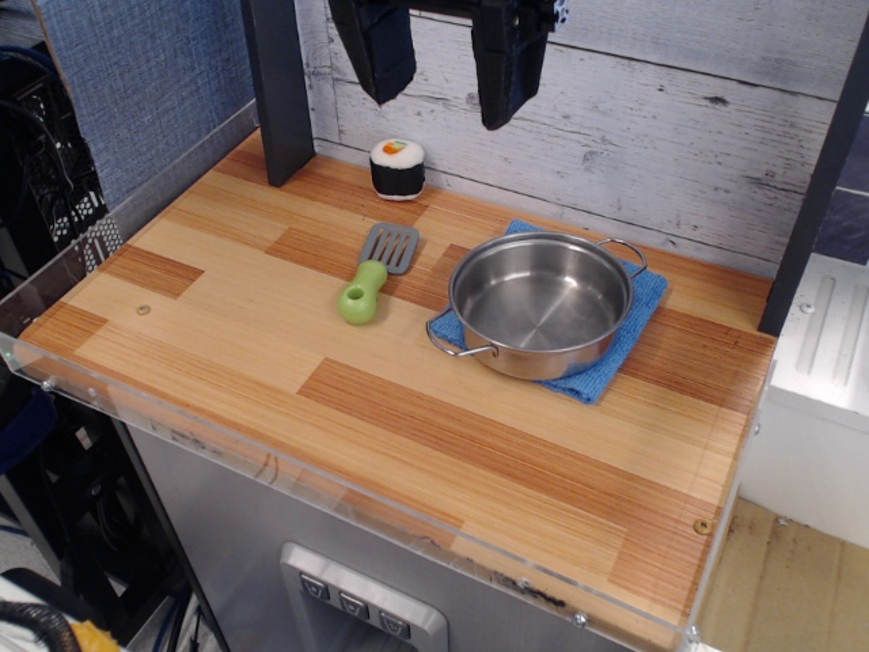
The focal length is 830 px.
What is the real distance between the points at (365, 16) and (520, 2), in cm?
6.8
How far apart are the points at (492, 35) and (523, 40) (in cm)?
1.3
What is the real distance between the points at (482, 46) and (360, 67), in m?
0.06
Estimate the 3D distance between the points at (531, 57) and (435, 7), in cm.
3.9
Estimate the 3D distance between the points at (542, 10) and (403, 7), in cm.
5.9
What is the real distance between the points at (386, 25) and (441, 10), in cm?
3.7
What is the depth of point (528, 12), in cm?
27.3
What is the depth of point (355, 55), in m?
0.32
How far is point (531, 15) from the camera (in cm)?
27.4
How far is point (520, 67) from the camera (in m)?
0.30
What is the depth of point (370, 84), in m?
0.33
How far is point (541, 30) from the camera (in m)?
0.29
